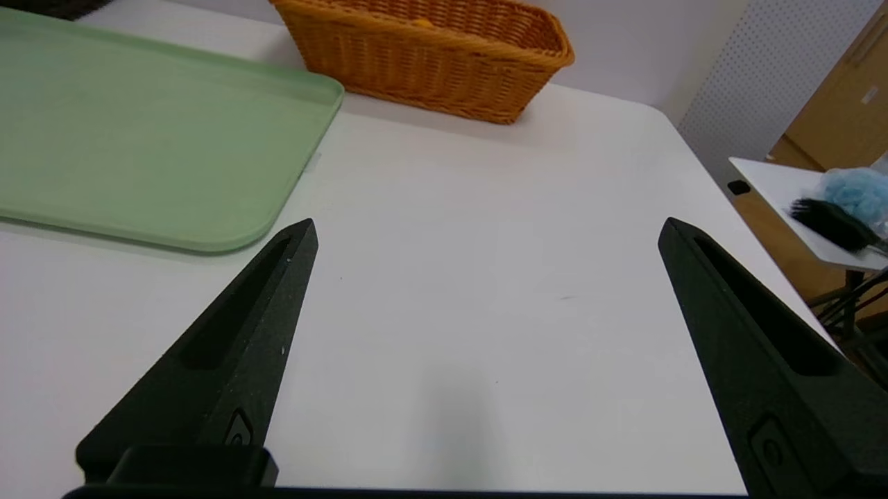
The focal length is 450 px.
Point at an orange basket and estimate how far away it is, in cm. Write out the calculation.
Position in the image: (460, 57)
Edge pixels: (304, 61), (572, 61)
Apparent size = 572 − 304 = 268 px
Physical size ≈ 25.8 cm
Depth = focal length × physical size / apparent size = 450 × 25.8 / 268 = 43.3 cm
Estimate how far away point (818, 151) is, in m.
2.780
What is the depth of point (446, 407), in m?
0.218
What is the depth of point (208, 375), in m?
0.076
